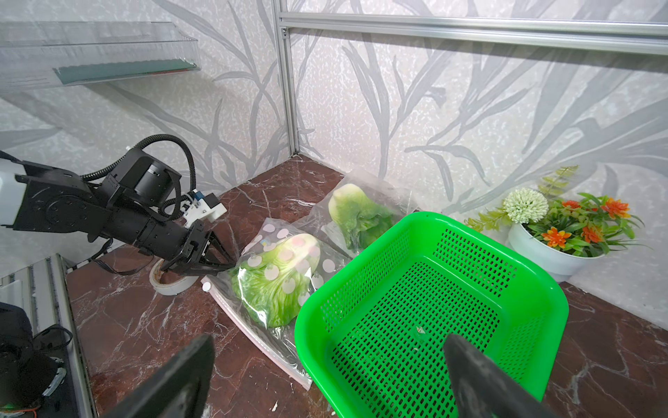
Depth reading at point (107,155)?
[A] 332 mm
[B] 557 mm
[C] 198 mm
Answer: [B]
point (220,198) or point (154,17) nearer to camera
[A] point (220,198)
[B] point (154,17)
Answer: [B]
Am I right that point (223,145) is closer to the camera than point (141,399), or not?
[A] Yes
[B] No
Answer: [B]
Point (530,254) or point (48,176): which one is nearer the camera?
[A] point (530,254)
[B] point (48,176)
Answer: [B]
How much is the distance from point (48,176) to point (107,155)?
[A] 2276 mm
[B] 358 mm
[C] 1229 mm
[D] 663 mm
Answer: [B]
